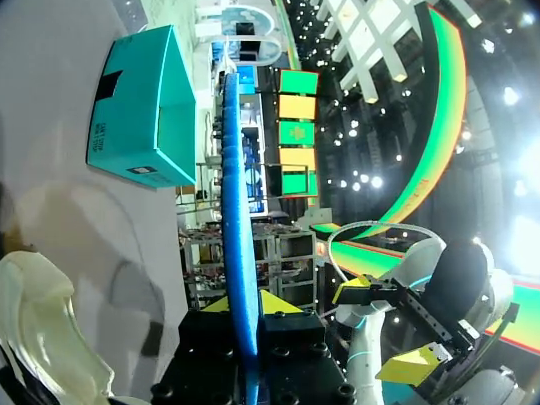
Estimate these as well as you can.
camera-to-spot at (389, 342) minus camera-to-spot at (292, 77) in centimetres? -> About -226 cm.
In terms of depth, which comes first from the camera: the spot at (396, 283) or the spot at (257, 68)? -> The spot at (396, 283).
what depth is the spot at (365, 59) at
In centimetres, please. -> About 446 cm.
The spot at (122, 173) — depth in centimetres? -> About 36 cm.
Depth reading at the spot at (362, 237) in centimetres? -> About 530 cm.
